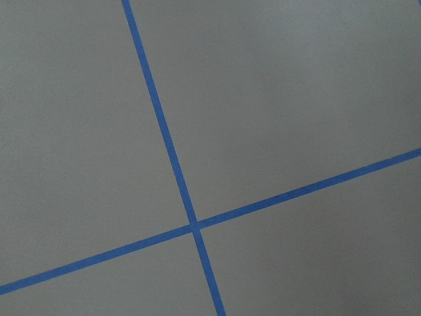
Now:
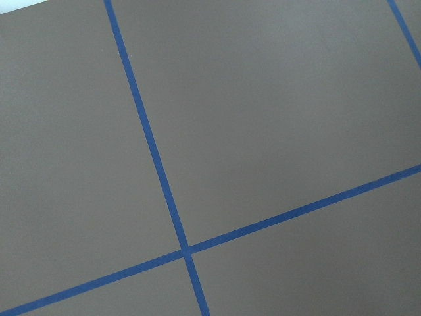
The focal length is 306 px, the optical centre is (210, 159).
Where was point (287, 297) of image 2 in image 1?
[297, 275]
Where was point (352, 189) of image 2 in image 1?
[366, 166]
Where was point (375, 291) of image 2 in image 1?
[387, 270]
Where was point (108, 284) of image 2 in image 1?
[114, 258]
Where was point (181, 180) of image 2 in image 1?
[191, 153]
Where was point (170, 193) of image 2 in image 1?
[178, 167]
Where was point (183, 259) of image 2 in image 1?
[191, 233]
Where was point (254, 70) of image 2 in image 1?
[267, 43]
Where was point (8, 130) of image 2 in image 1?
[12, 99]
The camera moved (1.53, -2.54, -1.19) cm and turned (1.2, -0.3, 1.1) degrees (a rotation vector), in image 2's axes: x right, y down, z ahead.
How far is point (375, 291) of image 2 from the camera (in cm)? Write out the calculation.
Match in image 1: (387, 270)
Lens distortion: small
Corrected for the turn = (387, 270) rotated by (-1.2, 0.3, -1.1) degrees = (393, 274)
Disparity in x = 393 - 375 = 18 px
Pixels from centre = 393 - 210 = 183 px
Depth = (focal length * move right - pixels from centre * move ahead) / disparity = (306 * 1.53 - 183 * (-1.19)) / 18 = (468.18 - (-217.77)) / 18 = 685.95 / 18 = 38.1 cm
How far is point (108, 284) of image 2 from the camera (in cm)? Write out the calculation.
Match in image 1: (114, 258)
Lens distortion: small
Corrected for the turn = (114, 258) rotated by (-1.2, 0.3, -1.1) degrees = (117, 267)
Disparity in y = 267 - 284 = -17 px
Pixels from centre = 267 - 159 = 108 px
Depth = (focal length * move down - pixels from centre * move ahead) / disparity = (306 * (-2.54) - 108 * (-1.19)) / (-17) = (-777.24 - (-128.52)) / (-17) = -648.72 / (-17) = 38.2 cm
